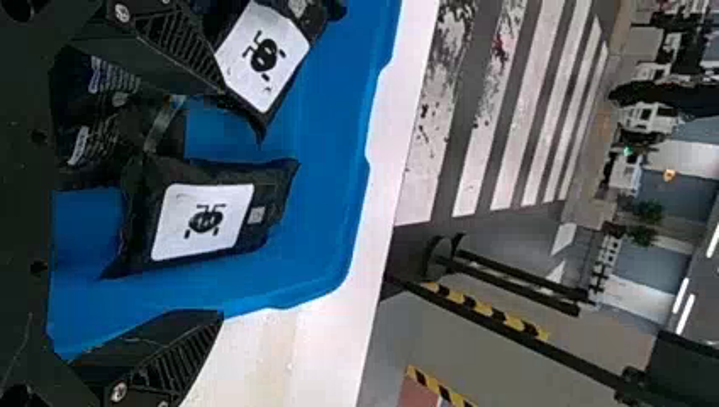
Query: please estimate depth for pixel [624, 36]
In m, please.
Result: 5.29
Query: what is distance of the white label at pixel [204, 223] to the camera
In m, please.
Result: 0.26
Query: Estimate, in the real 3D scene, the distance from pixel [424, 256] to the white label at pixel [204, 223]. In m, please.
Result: 2.23
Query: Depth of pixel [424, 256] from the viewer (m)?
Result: 2.39
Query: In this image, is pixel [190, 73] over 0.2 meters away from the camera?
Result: no
